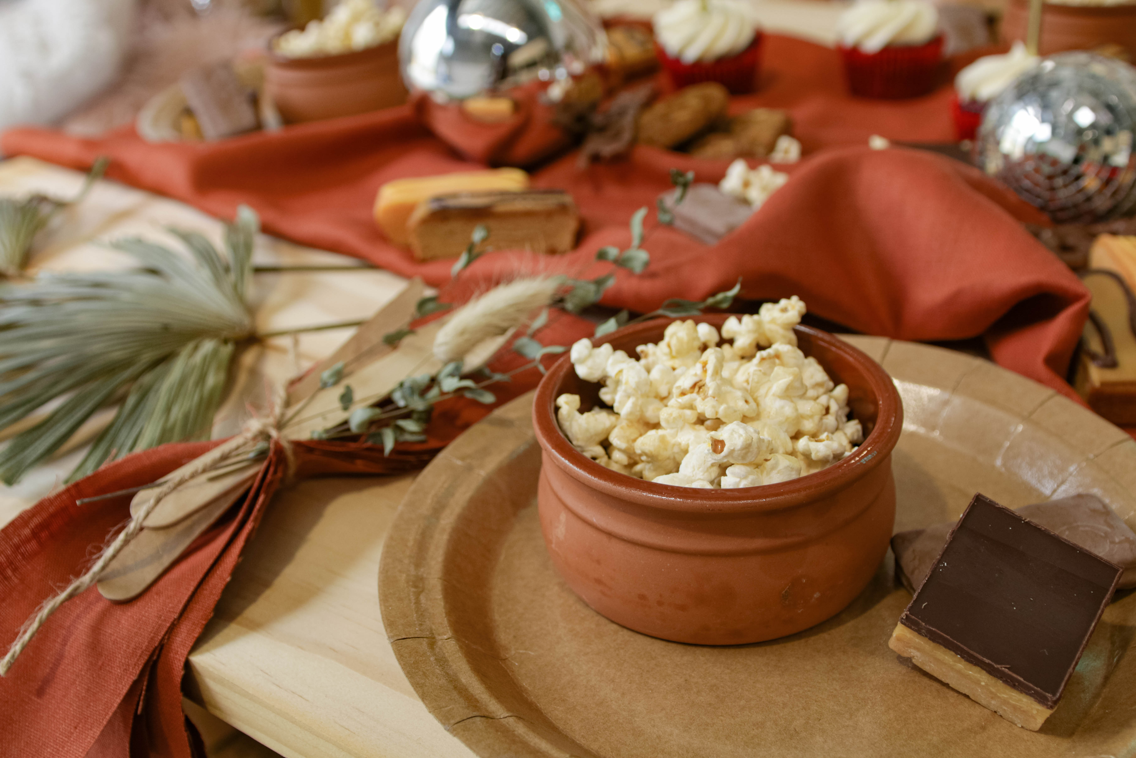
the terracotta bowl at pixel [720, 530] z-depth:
0.37 m.
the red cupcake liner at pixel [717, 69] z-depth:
0.80 m.
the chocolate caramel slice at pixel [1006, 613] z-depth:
0.36 m.
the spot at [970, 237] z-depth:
0.52 m.
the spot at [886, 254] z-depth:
0.55 m.
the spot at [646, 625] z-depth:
0.39 m.
